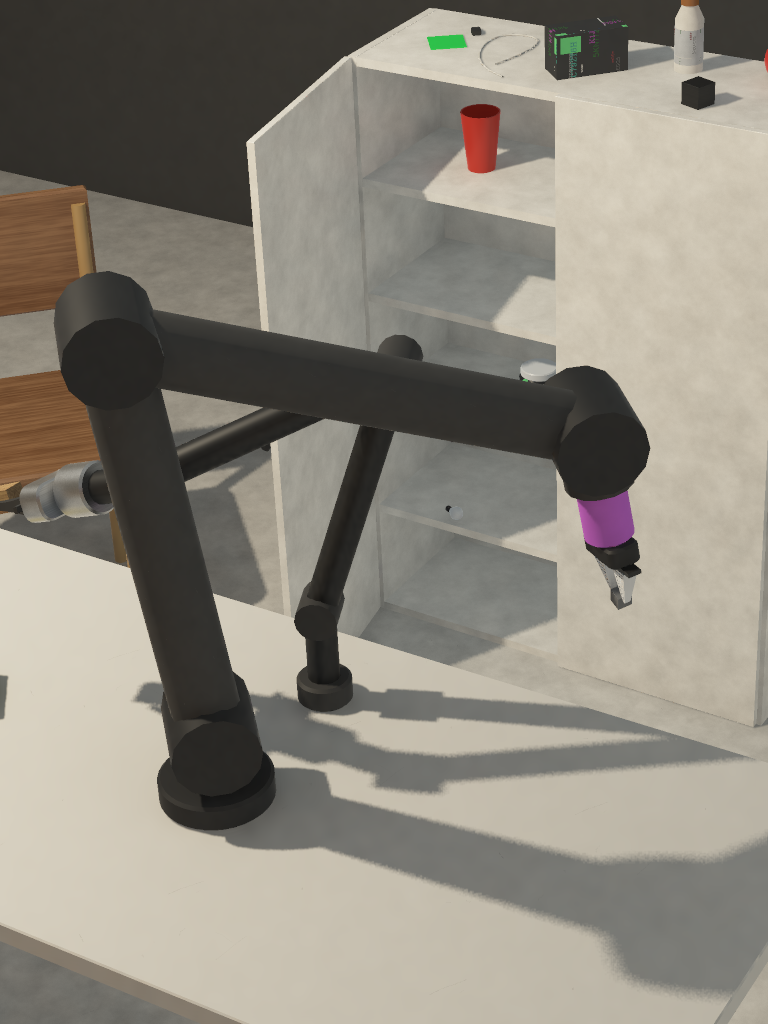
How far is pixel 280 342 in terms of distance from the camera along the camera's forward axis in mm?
2468

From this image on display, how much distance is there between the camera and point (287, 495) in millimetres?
4084

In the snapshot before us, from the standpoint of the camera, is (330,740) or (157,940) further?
(330,740)

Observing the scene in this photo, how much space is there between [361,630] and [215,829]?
186.4cm

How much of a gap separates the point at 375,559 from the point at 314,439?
1.570 feet

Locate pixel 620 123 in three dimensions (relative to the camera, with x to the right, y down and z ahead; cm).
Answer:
(39.3, -64.6, 378.6)

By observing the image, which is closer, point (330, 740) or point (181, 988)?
point (181, 988)

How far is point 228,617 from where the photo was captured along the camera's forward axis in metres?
3.102

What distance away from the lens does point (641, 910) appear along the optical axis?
2.558 metres

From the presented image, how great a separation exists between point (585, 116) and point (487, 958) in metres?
1.763

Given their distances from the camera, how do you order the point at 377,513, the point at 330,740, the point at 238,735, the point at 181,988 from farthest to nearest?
the point at 377,513, the point at 330,740, the point at 238,735, the point at 181,988

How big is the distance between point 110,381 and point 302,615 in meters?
0.548

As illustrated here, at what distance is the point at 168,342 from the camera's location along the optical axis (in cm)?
241.5

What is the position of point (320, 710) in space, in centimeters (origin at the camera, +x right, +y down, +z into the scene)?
(-8.1, 25.3, 290.1)

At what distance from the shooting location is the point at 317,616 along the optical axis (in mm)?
2833

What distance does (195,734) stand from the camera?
2.645m

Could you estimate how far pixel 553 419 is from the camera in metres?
2.563

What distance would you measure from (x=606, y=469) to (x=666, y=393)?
1437mm

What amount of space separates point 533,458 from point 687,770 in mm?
1891

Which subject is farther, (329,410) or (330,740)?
(330,740)

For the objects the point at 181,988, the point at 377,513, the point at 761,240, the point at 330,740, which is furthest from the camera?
the point at 377,513

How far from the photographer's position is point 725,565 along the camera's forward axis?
13.447 feet

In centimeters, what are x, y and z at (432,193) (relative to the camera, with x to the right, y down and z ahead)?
(8.7, -57.1, 408.3)
